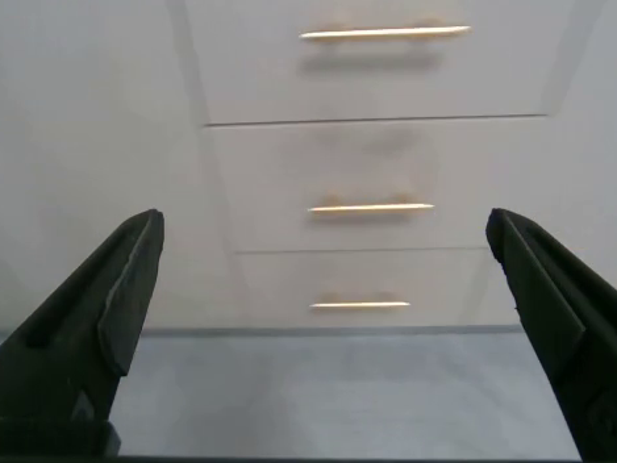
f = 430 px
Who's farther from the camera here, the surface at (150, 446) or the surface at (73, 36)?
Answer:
The surface at (150, 446)
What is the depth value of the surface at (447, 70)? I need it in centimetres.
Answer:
Roughly 44.2cm
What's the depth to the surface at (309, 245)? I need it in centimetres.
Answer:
Roughly 62.0cm
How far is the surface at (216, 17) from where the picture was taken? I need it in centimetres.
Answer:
Roughly 40.0cm
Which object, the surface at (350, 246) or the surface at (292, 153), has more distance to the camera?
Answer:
The surface at (350, 246)
